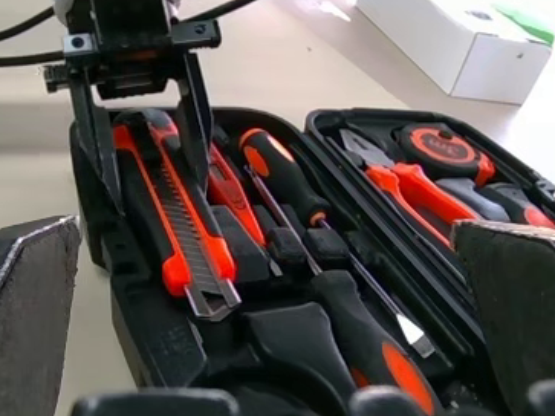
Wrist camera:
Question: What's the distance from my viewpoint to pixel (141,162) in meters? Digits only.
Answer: 0.290

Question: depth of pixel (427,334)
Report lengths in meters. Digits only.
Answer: 0.262

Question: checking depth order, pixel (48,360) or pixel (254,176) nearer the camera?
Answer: pixel (48,360)

